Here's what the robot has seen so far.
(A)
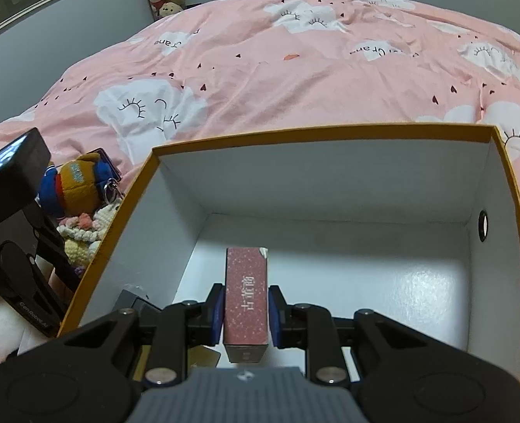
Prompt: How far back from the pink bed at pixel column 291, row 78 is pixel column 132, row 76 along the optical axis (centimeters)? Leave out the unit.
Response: 20.1

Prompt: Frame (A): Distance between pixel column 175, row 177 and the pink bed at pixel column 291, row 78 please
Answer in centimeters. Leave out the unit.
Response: 21.9

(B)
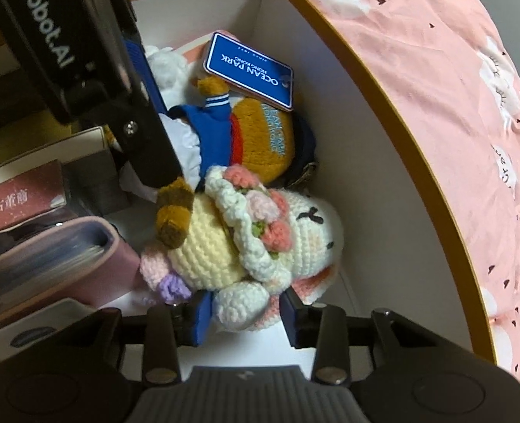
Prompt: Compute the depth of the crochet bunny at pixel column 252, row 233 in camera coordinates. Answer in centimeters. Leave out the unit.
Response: 14.0

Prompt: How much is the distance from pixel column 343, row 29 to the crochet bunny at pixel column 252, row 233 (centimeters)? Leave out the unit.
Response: 26.1

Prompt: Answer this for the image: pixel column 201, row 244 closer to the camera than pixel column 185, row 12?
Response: yep

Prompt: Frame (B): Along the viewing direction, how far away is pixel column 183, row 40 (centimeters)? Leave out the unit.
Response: 21.7

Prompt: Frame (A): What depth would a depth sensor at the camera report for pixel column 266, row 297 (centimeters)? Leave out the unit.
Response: 12.5

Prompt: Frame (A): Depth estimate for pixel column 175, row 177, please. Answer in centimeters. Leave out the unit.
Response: 29.6

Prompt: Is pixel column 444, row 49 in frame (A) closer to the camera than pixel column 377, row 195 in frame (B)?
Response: nope

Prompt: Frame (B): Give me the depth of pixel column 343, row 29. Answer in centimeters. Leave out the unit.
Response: 26.3

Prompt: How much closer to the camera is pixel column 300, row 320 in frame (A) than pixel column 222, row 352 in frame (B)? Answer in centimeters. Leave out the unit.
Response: 6.8

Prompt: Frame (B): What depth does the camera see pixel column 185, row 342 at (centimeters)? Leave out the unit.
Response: 8.8

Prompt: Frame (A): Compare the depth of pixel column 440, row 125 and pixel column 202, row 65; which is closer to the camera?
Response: pixel column 440, row 125

